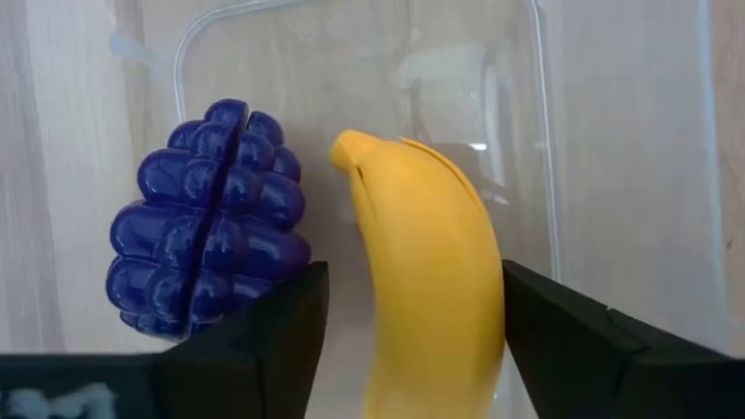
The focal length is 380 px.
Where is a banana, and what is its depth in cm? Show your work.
Pixel: (425, 262)
Edges: (373, 279), (501, 263)
Apparent span = √((501 - 373)² + (279 - 263)²) = 129 px
Physical span ≈ 3.2 cm
Distance = focal length × physical span / apparent span = 380 × 3.2 / 129 = 9.4 cm
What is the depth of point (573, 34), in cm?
11.1
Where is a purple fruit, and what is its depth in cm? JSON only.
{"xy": [210, 239], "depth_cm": 8.2}
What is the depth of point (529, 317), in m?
0.085
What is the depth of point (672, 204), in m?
0.110
